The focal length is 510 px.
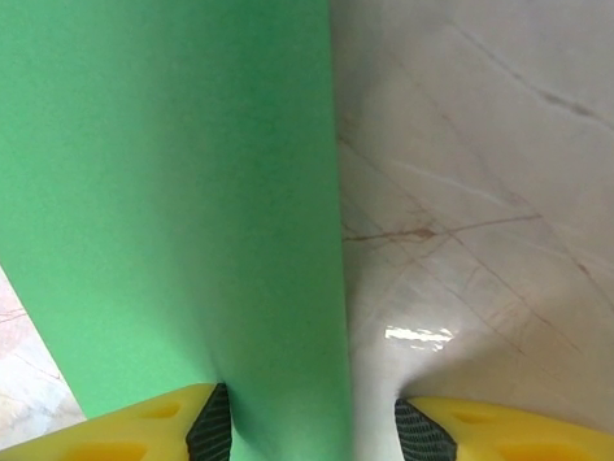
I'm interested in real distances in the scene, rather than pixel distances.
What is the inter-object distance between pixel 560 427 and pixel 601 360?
0.014m

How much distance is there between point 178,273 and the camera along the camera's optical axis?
8.8cm

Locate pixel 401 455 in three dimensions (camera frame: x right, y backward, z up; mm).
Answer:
(18, -95, -42)

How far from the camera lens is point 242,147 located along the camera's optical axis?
6.7 cm

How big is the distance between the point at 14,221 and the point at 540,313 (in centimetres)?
9.9

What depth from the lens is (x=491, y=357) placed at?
7.2cm

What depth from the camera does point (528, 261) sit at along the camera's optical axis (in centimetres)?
6.0

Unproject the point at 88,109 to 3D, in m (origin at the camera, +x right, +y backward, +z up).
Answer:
(-0.033, -0.076, 0.018)

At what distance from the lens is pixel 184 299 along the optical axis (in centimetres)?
9.2

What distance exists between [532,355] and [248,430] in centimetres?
6.0

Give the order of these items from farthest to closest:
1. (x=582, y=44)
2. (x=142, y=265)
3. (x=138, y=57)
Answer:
(x=142, y=265), (x=138, y=57), (x=582, y=44)

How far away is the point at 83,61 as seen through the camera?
2.79 inches

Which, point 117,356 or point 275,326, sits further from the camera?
point 117,356

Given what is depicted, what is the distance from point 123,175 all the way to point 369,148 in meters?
0.042

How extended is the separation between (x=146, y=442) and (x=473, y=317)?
0.157 ft

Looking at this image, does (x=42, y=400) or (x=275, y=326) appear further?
(x=42, y=400)

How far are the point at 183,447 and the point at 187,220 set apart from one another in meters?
0.032

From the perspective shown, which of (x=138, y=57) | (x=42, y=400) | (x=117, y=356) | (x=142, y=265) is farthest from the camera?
(x=42, y=400)

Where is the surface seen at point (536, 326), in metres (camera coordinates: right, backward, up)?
(0.030, -0.065, -0.012)

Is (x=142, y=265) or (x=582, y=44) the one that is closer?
(x=582, y=44)

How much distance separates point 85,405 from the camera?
5.81 inches

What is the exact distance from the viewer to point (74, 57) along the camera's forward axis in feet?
0.235

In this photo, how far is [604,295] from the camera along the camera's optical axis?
58mm
